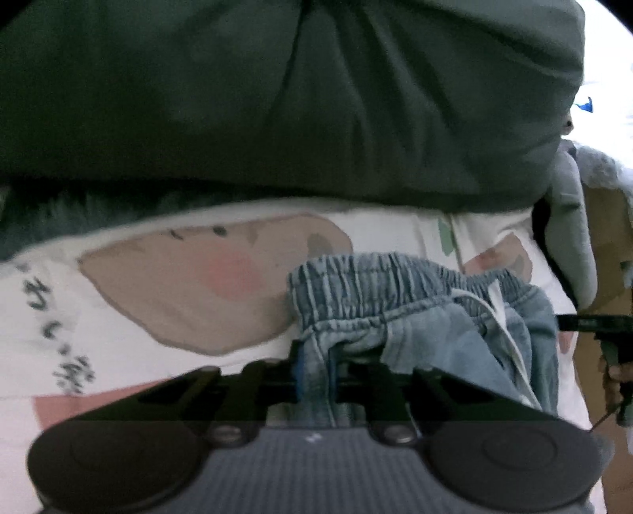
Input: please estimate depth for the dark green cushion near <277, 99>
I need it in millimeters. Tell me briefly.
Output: Looking through the camera, the dark green cushion near <277, 99> is about 153mm away.
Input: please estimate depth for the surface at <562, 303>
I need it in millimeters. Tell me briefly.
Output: Looking through the camera, the surface at <562, 303> is about 309mm away.
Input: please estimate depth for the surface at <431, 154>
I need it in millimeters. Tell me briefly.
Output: Looking through the camera, the surface at <431, 154> is about 231mm away.
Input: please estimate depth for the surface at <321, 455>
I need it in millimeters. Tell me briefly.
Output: Looking through the camera, the surface at <321, 455> is about 52mm away.
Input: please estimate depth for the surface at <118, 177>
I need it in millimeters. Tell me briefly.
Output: Looking through the camera, the surface at <118, 177> is about 158mm away.
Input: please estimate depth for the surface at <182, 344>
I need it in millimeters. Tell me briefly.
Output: Looking through the camera, the surface at <182, 344> is about 142mm away.
